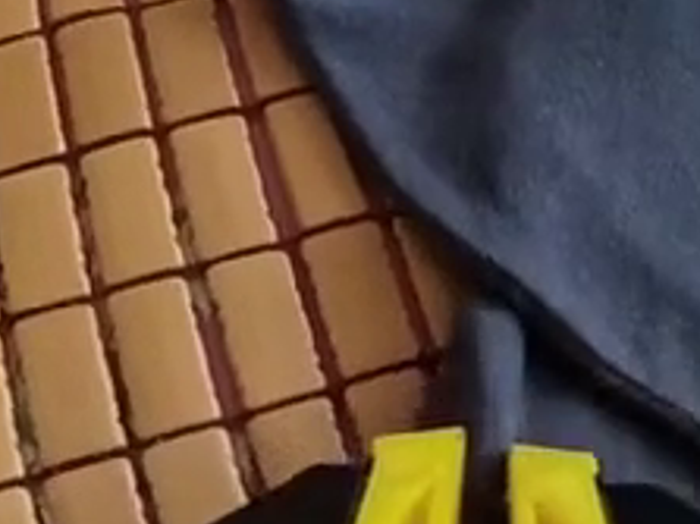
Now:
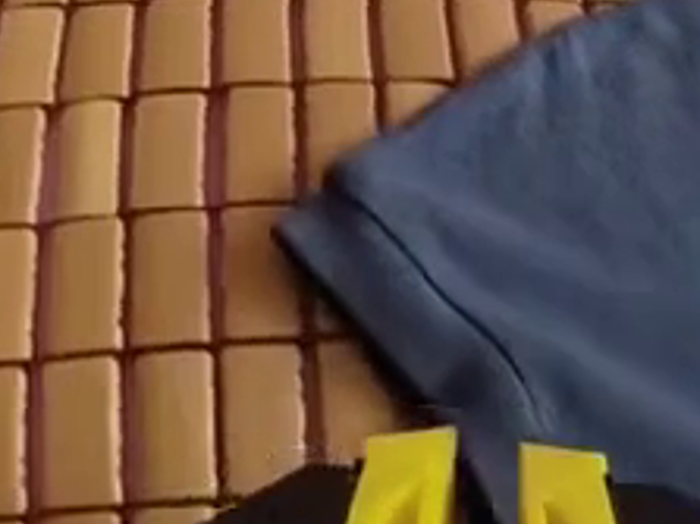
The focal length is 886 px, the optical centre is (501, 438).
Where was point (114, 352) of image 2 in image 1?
out of view
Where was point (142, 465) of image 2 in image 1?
out of view
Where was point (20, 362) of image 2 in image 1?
out of view
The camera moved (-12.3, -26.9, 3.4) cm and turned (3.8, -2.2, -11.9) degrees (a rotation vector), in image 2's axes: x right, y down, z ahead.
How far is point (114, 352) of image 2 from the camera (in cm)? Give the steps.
Same point in image 1: out of view, so can't triangulate
Depth by eye ≈ 23.7 cm
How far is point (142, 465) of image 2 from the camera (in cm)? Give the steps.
Same point in image 1: out of view, so can't triangulate
Depth by eye ≈ 23.0 cm
